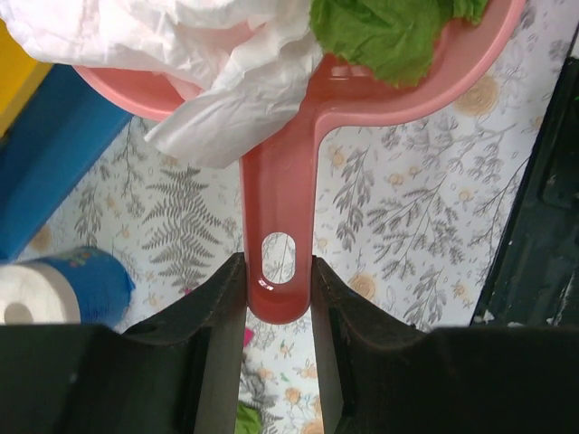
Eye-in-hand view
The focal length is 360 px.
Question: What's the straight distance from the surface at 295,288 over to the surface at 219,250?
Answer: 27.9 cm.

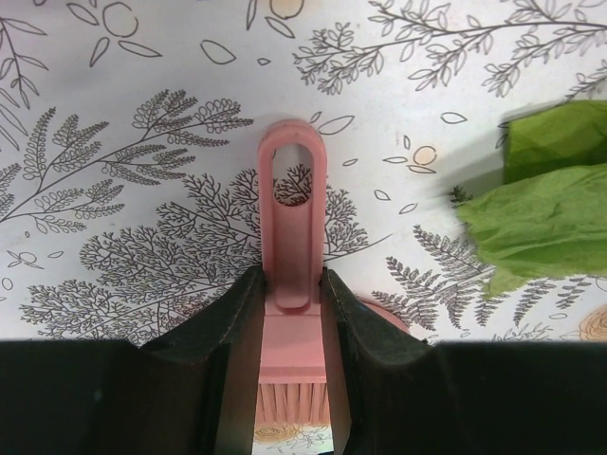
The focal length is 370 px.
Question: What's the straight distance from the surface at 69,278 over to the surface at 298,148?
Answer: 10.6 cm.

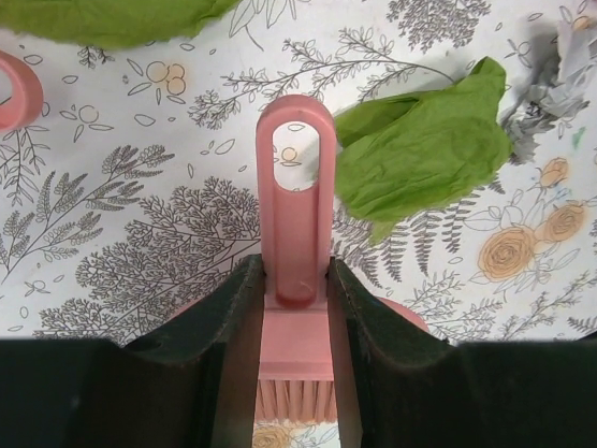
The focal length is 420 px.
Question: What's the straight distance from the surface at 221,115 over to the surface at 497,157?
Answer: 14.6 cm.

